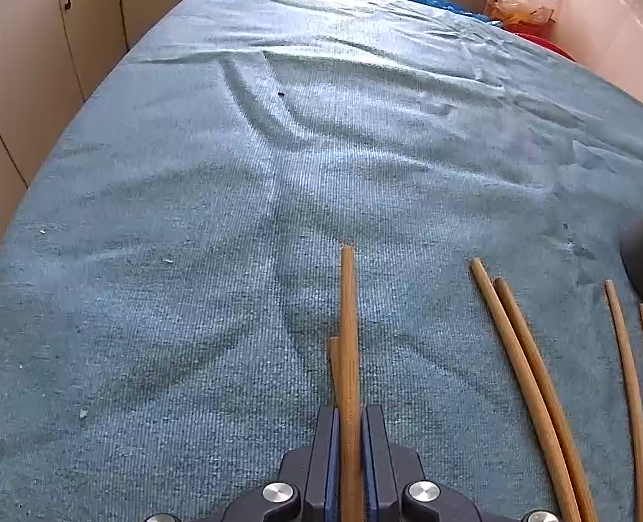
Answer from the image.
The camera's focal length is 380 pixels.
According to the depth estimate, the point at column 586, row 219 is 20.4cm from the camera.
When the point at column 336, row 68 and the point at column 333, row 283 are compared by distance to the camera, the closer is the point at column 333, row 283.
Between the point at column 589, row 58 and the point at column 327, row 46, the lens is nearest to the point at column 327, row 46.
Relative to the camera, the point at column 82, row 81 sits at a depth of 97.3cm.
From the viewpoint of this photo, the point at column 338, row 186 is 18.1cm away.
